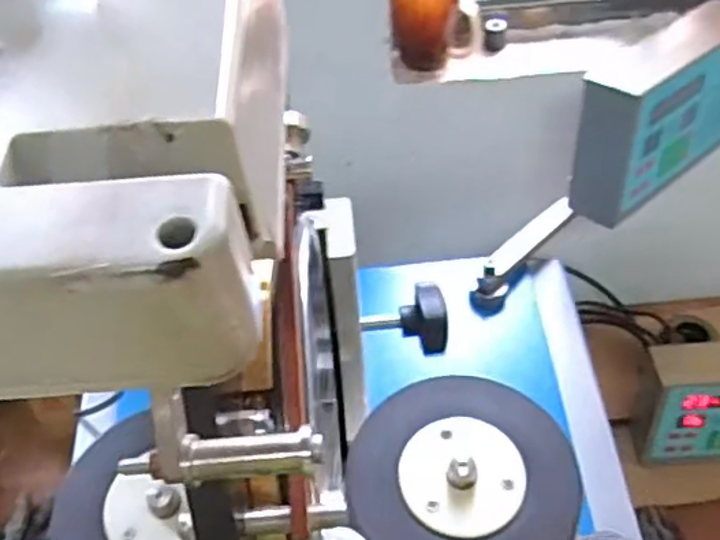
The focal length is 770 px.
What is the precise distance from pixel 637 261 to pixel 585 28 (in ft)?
2.300

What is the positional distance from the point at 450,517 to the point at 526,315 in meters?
0.384

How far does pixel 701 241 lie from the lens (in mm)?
1430

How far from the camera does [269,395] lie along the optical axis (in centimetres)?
37.9

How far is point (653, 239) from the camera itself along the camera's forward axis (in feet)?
4.782

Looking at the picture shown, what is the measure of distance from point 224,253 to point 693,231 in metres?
1.458

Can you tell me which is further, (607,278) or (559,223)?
(607,278)

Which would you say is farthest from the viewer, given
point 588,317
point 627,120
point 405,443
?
point 588,317

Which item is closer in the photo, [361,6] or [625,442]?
[361,6]

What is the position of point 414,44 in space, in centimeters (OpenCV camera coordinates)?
(5.9, -24.5, 84.5)

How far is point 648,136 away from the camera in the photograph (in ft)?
2.369

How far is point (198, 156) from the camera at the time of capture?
0.127 m

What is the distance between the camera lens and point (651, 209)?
1.440 metres

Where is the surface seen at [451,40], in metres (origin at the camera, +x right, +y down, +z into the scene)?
(0.100, -0.251, 0.850)

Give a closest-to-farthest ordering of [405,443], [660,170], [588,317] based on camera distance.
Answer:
[405,443], [660,170], [588,317]

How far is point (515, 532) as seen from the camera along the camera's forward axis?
1.384ft

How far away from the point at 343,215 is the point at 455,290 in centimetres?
24.8

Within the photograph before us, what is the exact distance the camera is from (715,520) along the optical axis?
88.0 cm

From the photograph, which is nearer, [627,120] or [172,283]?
[172,283]

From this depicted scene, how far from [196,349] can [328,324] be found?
48.0cm

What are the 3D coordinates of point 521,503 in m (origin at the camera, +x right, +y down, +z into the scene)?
(0.090, 0.131, 0.429)

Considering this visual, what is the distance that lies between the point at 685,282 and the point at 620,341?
618 millimetres

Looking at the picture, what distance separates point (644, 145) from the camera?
72.7cm
